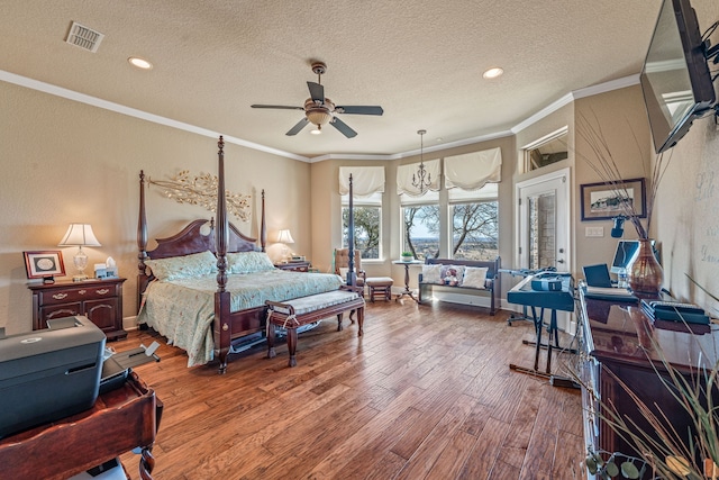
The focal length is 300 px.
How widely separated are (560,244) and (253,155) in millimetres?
5106

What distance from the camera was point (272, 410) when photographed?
2.21 meters

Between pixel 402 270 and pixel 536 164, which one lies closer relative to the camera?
pixel 536 164

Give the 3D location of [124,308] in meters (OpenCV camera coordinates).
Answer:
(-3.09, 0.90, 3.97)

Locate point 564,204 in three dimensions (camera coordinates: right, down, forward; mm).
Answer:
(2609, -458, 3852)

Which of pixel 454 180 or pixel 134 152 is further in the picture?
pixel 454 180

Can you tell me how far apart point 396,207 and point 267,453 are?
16.7 ft

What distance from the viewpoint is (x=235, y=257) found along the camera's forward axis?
4.68 meters

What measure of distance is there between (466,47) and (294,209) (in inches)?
174

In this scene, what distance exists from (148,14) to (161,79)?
1086mm

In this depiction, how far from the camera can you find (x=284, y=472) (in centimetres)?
165

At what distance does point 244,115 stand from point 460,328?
416cm

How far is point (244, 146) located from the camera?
5.40 m

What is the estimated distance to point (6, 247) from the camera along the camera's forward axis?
323 centimetres

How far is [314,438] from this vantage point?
192cm

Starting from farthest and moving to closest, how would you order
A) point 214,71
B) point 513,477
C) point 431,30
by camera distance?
point 214,71
point 431,30
point 513,477

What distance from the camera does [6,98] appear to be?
3.21 metres

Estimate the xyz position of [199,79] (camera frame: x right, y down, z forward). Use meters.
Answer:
(-1.73, -1.74, 3.27)

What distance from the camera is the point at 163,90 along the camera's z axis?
3.52m

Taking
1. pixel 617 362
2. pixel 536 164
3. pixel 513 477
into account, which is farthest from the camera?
pixel 536 164

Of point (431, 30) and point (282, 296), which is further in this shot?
point (282, 296)

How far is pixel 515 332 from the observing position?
3898mm

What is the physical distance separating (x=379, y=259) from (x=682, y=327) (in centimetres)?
525
